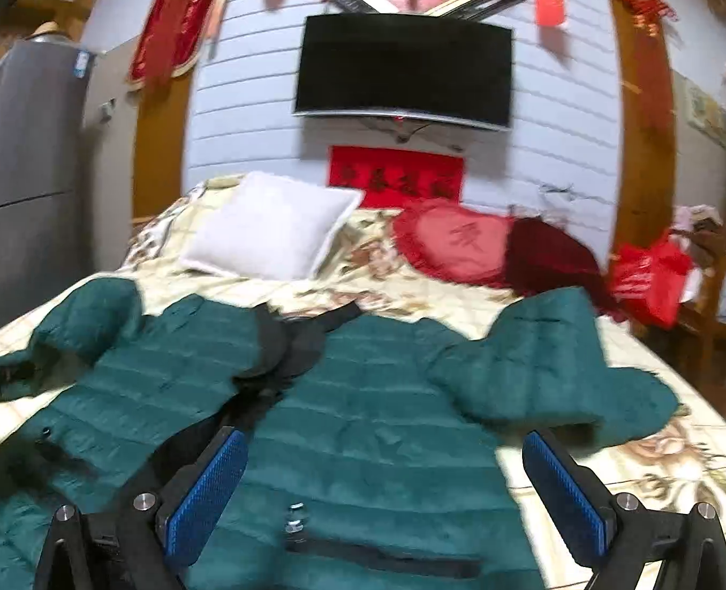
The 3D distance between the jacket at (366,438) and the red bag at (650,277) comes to 44 inches.
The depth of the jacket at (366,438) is 10 inches.
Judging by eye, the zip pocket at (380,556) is 5 inches from the camera.
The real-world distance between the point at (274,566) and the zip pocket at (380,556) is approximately 2 inches.
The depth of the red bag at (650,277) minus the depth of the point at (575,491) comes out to 29 inches.
